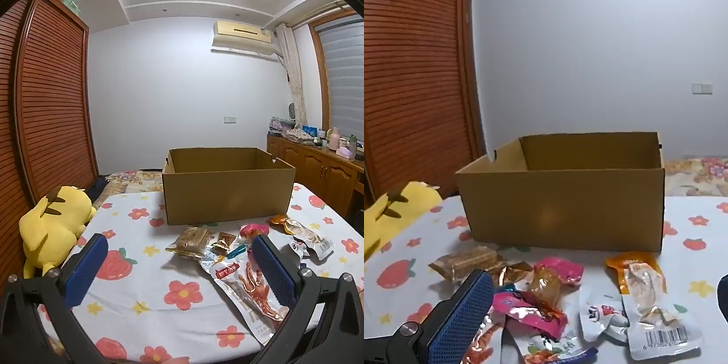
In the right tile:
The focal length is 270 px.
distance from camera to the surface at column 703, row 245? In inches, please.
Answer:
Somewhere near 12.8 inches.
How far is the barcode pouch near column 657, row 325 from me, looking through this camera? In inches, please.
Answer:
The barcode pouch near column 657, row 325 sits about 7.9 inches away.
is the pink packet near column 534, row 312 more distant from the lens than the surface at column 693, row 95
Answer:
no
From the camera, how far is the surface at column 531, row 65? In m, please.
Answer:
The camera is 2.169 meters from the surface at column 531, row 65.
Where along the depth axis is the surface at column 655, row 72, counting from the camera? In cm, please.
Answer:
The depth is 187.2 centimeters.
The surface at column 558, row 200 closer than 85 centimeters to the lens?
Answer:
yes
